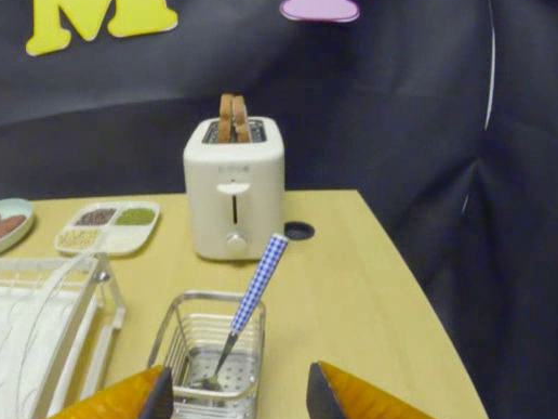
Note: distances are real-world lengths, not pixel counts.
- Euclidean the point at <329, 324>–the point at <145, 326>: 7.7 inches.
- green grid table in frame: False.
- pale wooden table position in the image: <345, 314>
- farther target (the white divided tray, the point at <417, 296>): The white divided tray.
- depth reading for the point at <392, 92>: 26.6 inches.
- cream toaster pixel: <234, 190>
